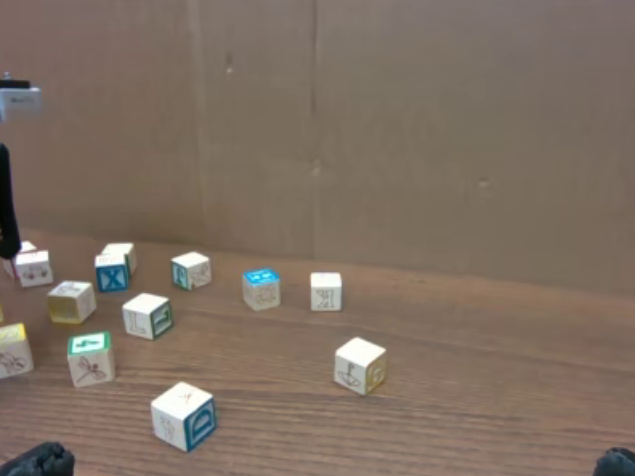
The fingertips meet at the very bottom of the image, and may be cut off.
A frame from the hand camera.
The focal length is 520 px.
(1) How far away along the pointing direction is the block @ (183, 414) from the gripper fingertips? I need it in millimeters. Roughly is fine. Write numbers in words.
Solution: Two hundred one millimetres
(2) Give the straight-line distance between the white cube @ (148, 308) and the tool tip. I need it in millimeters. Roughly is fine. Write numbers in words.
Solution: Four hundred twelve millimetres
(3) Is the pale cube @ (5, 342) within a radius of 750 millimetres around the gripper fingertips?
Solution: Yes
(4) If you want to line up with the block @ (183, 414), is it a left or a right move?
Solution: Left
